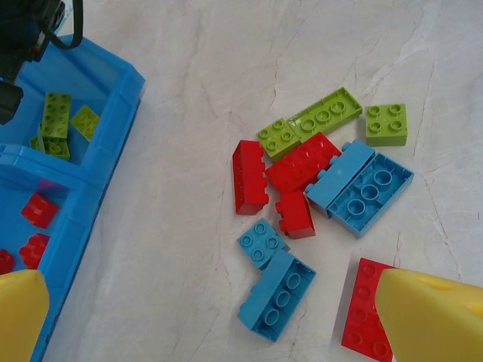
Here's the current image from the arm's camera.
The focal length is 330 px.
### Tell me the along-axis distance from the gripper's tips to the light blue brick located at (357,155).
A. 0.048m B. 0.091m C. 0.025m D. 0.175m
D. 0.175m

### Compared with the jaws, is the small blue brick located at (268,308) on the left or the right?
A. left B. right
B. right

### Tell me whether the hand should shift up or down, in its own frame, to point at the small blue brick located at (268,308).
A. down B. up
A. down

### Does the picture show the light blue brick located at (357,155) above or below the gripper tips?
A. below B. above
B. above

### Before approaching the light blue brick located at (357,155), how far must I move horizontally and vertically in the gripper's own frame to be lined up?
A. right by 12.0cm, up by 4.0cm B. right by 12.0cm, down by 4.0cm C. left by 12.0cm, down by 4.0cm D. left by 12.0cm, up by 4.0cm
B. right by 12.0cm, down by 4.0cm

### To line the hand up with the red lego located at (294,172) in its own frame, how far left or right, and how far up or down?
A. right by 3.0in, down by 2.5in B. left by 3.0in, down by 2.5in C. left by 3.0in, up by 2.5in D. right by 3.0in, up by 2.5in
A. right by 3.0in, down by 2.5in

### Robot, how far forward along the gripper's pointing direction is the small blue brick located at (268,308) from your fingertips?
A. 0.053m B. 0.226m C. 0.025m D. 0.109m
D. 0.109m

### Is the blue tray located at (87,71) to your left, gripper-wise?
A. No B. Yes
B. Yes

